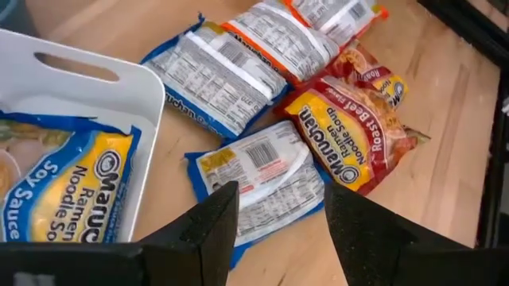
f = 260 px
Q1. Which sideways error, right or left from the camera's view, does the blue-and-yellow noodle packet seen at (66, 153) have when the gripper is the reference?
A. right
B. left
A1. B. left

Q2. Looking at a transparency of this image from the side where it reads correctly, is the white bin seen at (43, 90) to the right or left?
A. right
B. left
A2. B. left

